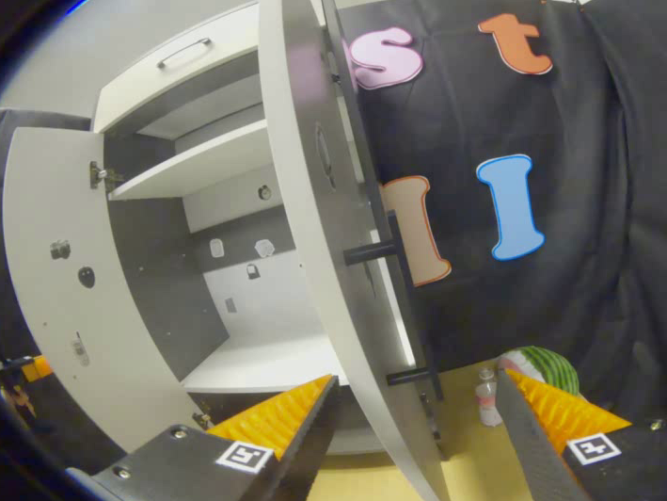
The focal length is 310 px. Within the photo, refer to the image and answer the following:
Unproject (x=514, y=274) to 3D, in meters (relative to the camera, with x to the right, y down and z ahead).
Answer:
(0.517, 0.080, 0.757)

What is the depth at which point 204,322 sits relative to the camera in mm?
732

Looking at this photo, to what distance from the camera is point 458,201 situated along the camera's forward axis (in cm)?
73.5

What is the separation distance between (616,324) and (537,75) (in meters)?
1.024

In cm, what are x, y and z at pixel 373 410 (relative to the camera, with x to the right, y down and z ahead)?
(1.9, 11.1, 16.1)

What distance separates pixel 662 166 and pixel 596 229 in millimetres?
306

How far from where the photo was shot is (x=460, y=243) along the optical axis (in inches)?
30.22

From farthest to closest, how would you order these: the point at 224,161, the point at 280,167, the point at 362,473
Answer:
the point at 362,473, the point at 224,161, the point at 280,167

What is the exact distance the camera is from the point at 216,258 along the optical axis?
0.774 meters

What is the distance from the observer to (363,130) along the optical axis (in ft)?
1.194

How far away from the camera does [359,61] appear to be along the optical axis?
681mm

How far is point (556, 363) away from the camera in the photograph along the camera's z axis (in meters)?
0.554

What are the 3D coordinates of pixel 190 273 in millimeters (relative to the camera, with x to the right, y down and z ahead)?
(-383, 65, 734)

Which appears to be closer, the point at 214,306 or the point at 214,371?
the point at 214,371

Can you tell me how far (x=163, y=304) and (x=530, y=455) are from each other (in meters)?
0.701

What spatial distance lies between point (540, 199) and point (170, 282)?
3.212ft

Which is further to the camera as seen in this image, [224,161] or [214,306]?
[214,306]

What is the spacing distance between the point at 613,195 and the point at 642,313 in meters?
0.481

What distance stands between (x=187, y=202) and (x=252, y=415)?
0.779 m

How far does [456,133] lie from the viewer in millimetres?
683

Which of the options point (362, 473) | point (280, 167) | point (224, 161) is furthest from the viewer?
point (362, 473)

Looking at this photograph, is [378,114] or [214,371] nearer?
[214,371]

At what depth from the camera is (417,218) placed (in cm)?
75.7
